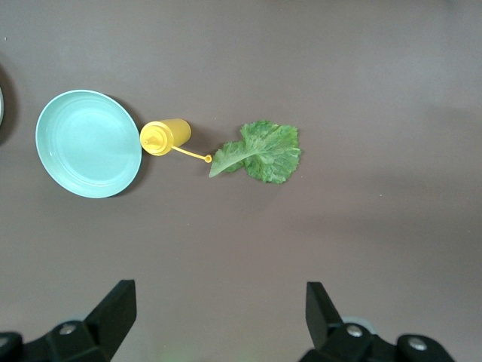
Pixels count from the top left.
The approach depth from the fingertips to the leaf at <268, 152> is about 375 mm.
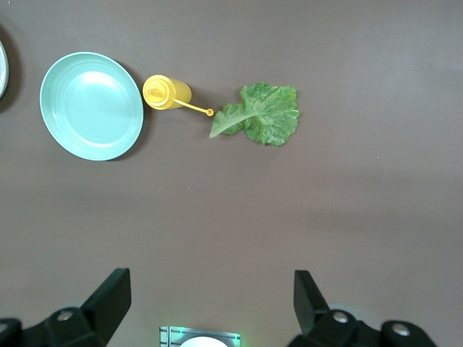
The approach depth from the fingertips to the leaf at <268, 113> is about 369 mm.
